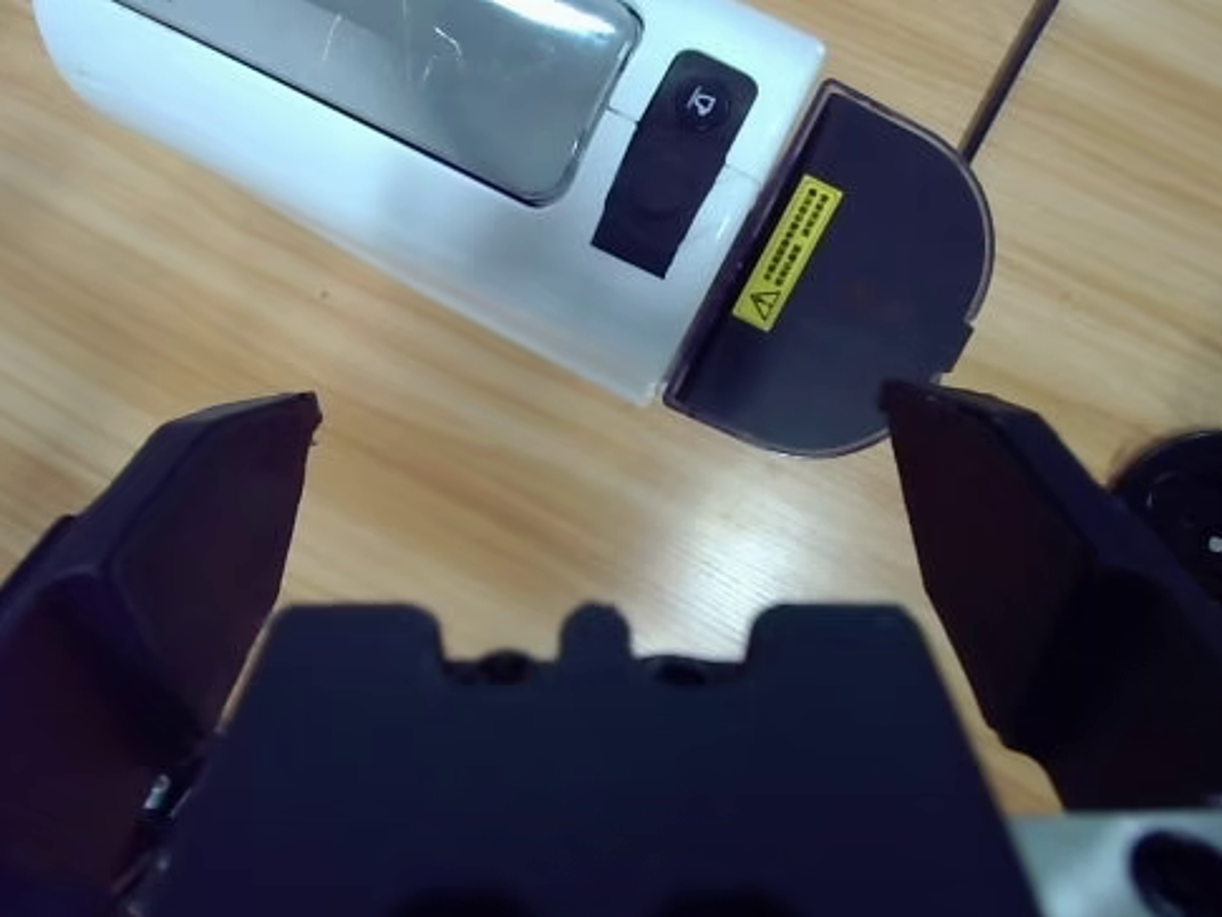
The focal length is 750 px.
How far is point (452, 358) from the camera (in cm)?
39.9
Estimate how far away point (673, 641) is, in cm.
40.0
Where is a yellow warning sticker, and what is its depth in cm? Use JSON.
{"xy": [817, 200], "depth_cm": 21.7}
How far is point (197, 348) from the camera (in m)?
0.41
